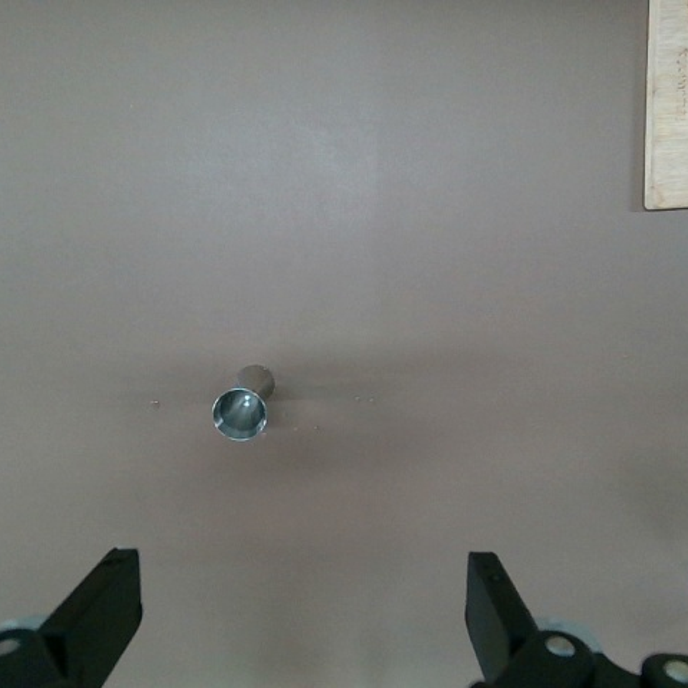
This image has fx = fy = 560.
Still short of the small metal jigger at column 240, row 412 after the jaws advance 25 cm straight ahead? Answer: Yes
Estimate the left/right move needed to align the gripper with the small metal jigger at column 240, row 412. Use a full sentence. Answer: With respect to the gripper tips, the lateral displacement of the small metal jigger at column 240, row 412 is 8.4 cm left.
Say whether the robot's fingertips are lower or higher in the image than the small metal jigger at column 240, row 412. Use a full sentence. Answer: The robot's fingertips are lower in the image.
